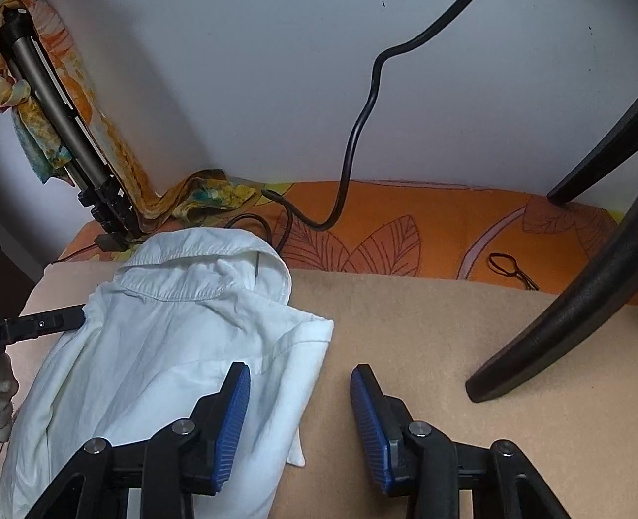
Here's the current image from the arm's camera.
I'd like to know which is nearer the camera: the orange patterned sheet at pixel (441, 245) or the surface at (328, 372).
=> Going with the surface at (328, 372).
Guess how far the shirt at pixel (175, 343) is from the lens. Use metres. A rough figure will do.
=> I'd estimate 0.15 m.
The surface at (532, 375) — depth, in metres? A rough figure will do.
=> It's 0.09 m away.
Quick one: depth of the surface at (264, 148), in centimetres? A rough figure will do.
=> Its depth is about 24 cm.
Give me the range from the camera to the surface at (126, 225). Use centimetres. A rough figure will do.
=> It's about 27 cm away.
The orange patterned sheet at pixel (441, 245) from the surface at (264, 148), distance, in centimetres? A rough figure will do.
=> 16 cm or so.
